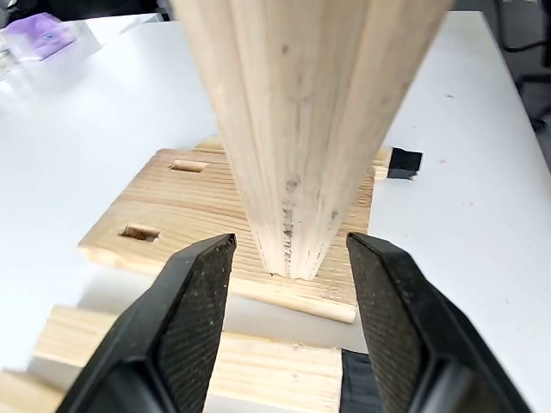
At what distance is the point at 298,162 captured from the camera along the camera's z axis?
72 mm

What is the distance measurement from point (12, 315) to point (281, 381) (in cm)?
23.4

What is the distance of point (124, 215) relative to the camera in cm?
23.4

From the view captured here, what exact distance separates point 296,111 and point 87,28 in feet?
3.202

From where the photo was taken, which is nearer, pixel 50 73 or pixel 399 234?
pixel 399 234

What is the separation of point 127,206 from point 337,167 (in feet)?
0.753

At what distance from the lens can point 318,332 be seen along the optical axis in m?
0.178

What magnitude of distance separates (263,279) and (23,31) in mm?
832

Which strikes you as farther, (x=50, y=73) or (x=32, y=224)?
(x=50, y=73)

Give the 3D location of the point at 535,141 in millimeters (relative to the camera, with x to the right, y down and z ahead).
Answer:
(254, -83, 262)

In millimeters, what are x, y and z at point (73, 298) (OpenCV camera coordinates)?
(-175, 62, 216)

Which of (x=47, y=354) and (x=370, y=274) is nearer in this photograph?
(x=370, y=274)

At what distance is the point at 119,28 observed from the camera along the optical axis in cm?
65.9

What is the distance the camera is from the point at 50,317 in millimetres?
187

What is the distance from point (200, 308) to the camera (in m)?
0.069

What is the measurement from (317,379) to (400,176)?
18.8cm

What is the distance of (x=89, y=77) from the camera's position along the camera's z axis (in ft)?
1.626

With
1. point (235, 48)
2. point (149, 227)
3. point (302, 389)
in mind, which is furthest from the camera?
point (149, 227)

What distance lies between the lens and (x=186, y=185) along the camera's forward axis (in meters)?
0.249

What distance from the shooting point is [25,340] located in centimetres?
19.9

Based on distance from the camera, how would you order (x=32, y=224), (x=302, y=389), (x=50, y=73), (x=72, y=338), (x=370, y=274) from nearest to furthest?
1. (x=370, y=274)
2. (x=302, y=389)
3. (x=72, y=338)
4. (x=32, y=224)
5. (x=50, y=73)

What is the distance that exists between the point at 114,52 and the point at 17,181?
394mm

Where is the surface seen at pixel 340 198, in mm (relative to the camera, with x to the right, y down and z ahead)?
(18, -8, 87)
